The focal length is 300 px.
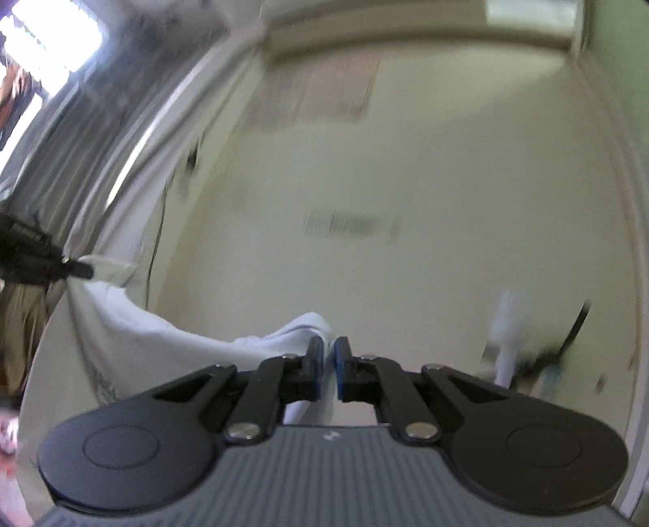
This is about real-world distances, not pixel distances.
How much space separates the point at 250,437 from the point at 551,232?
0.73 meters

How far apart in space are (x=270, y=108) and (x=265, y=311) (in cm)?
72.9

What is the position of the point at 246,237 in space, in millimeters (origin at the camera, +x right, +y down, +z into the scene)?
(-246, -96, 836)

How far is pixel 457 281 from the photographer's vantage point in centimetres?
61.3

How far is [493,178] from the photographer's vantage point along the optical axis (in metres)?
0.64

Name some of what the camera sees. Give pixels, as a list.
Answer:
- white garment (134,337)

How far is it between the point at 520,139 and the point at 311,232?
0.62m

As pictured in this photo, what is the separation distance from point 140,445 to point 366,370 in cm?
7.2

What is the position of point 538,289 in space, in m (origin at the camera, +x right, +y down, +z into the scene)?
(0.439, 0.038, 0.542)

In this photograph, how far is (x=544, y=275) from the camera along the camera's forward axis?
544 mm

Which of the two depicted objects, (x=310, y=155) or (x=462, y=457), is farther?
(x=310, y=155)

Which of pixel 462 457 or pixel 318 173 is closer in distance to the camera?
pixel 462 457

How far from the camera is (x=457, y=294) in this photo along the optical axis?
607 mm

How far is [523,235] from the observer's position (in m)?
0.58

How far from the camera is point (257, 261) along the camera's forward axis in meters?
0.80

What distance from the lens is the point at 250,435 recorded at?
2.13 inches

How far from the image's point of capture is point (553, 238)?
55.2 cm

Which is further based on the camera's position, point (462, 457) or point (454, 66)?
point (454, 66)
